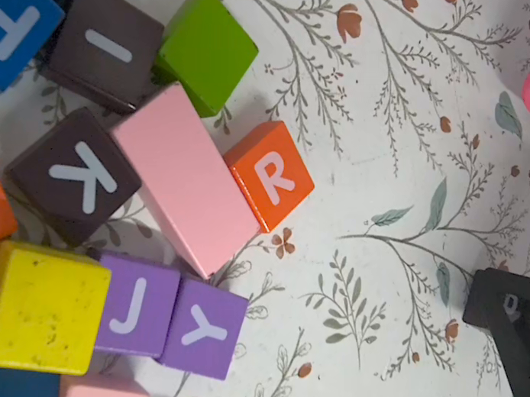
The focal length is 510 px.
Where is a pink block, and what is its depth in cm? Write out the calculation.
Pixel: (184, 183)
Edge pixels: (142, 107), (230, 260)
Apparent size = √((230 − 142)² + (260 − 107)²) = 177 px
Actual size ≈ 5.9 cm
Distance from the camera = focal length × actual size / apparent size = 510 × 5.9 / 177 = 17.0 cm
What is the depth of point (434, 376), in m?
0.278
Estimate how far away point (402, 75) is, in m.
0.248
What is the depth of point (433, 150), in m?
0.263
